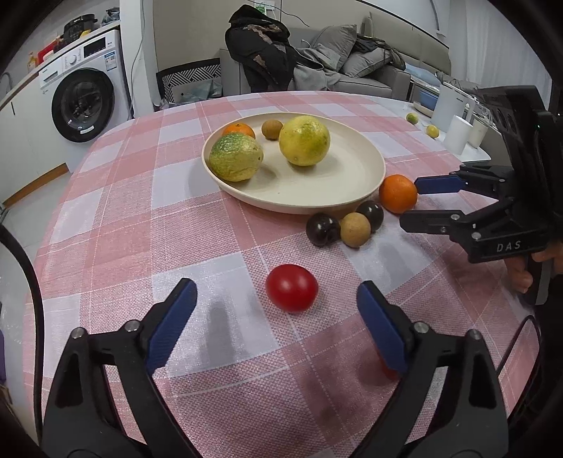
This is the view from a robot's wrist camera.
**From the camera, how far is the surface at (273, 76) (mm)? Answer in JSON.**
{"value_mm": 870}

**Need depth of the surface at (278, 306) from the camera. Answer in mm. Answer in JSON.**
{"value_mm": 120}

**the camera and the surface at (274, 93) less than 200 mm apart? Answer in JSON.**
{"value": false}

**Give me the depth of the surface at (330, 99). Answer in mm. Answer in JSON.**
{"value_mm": 438}

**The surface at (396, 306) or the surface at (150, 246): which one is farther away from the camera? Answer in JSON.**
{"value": "surface at (150, 246)"}

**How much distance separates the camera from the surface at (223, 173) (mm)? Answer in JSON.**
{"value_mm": 187}

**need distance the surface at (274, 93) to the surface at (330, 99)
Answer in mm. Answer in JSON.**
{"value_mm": 133}

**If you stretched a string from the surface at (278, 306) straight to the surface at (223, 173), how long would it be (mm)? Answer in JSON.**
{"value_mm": 124}

